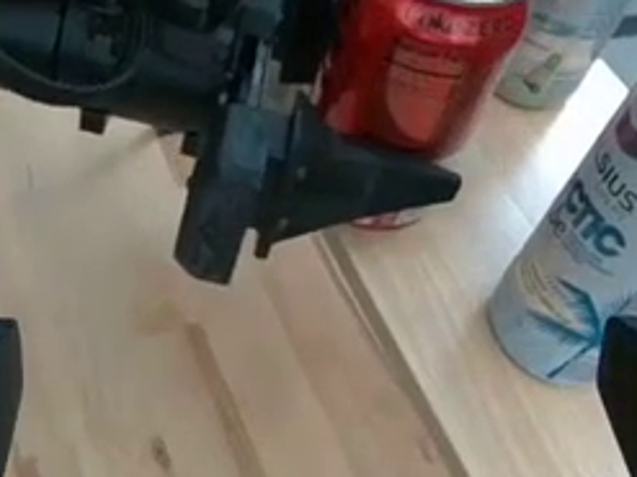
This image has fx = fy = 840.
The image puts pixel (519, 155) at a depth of 41 centimeters.
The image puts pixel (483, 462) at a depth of 31 centimeters.
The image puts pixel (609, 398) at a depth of 11 centimeters.
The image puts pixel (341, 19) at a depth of 29 centimeters.
